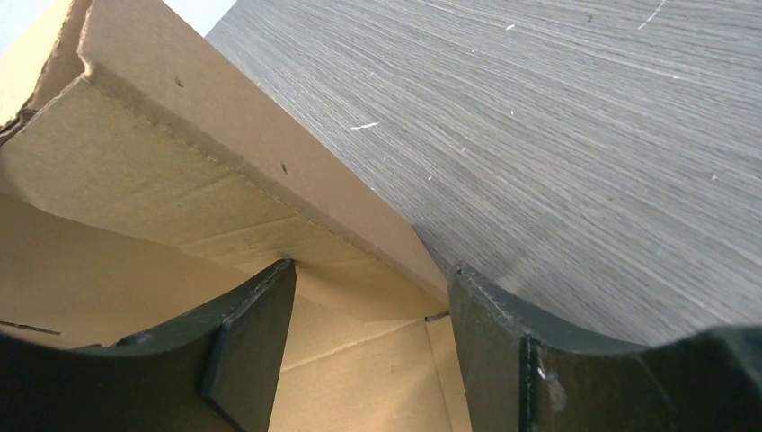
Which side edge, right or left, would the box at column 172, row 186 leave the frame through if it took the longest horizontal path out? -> right
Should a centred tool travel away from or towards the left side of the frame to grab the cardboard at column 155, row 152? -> towards
